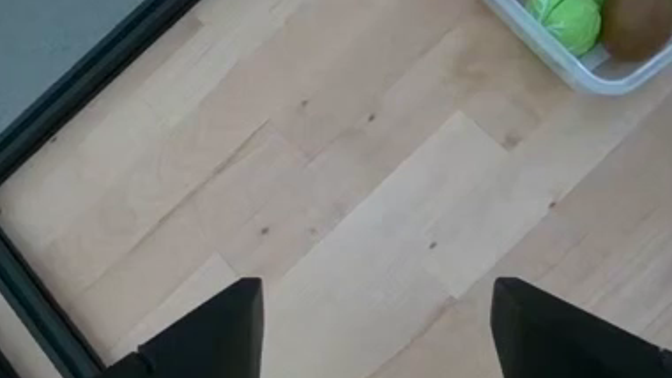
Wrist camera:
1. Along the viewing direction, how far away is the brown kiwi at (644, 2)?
35.9 centimetres
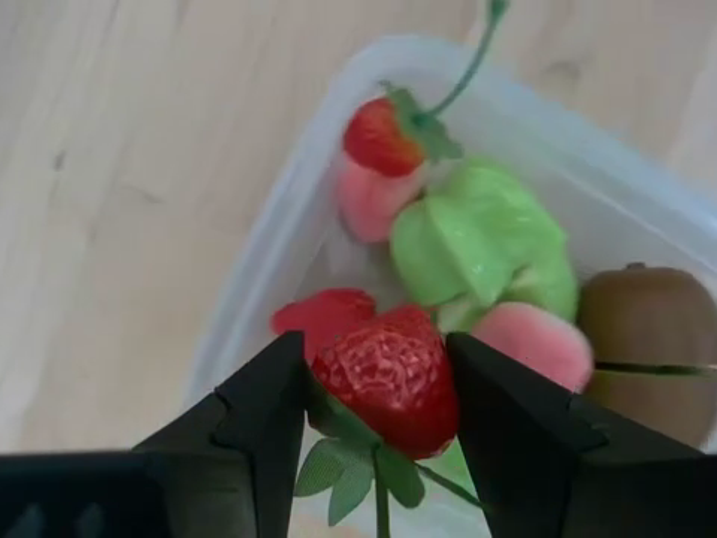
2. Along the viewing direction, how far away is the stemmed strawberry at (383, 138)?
12.7 centimetres
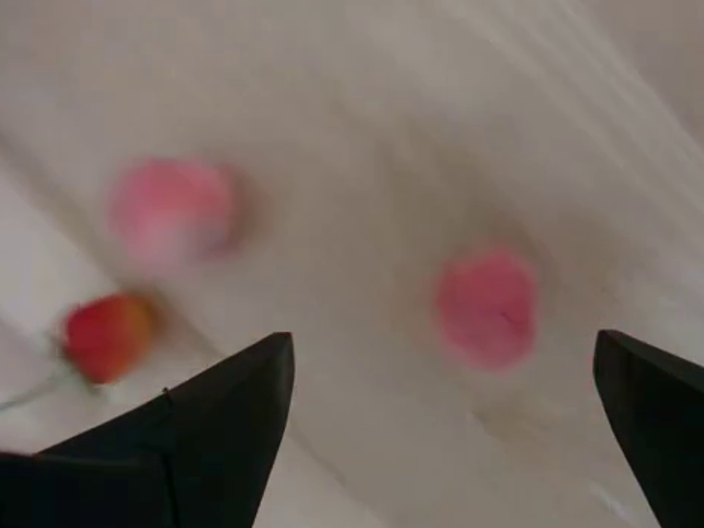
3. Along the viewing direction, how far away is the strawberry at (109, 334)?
14.5 centimetres
